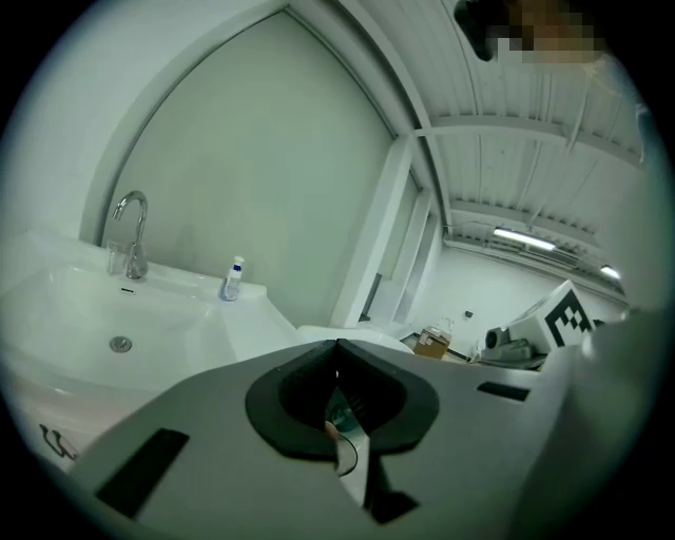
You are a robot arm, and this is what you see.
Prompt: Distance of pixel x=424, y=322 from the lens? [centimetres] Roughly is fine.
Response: 321 centimetres.

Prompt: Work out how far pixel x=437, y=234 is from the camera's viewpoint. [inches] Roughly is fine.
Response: Roughly 104 inches from the viewpoint.

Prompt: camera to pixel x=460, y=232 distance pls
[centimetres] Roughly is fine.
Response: Close to 295 centimetres.

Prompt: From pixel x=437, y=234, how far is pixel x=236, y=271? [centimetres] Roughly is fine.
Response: 319 centimetres

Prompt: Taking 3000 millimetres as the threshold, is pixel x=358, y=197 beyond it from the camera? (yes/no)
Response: No

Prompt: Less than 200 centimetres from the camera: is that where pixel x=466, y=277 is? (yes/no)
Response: No

